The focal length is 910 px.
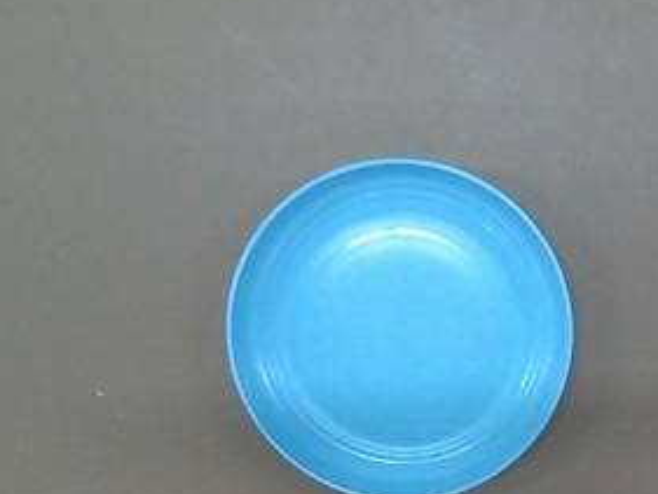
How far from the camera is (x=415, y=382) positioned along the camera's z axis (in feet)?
1.739

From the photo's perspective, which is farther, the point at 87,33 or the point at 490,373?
the point at 87,33

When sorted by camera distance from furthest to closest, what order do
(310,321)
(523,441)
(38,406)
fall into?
(38,406)
(310,321)
(523,441)

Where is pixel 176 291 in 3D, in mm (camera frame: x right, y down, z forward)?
(-89, 28, 558)

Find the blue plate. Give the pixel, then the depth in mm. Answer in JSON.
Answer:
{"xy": [396, 331], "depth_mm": 532}

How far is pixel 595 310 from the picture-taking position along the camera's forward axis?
51.8cm

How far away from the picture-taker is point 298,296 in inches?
21.18

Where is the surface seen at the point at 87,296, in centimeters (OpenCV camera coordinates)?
(-14.2, 3.1, 56.6)

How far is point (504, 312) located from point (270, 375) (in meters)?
0.142

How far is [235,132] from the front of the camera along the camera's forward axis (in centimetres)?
54.8

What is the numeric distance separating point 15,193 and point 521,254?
0.299m

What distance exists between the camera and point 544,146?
52.0cm

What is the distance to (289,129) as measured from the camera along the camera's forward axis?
1.782 ft

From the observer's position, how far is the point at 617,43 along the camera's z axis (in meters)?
0.512

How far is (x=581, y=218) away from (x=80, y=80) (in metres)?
0.300

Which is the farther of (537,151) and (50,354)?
(50,354)

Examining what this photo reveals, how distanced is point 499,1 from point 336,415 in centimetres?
25.5

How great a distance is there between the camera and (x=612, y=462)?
520 mm
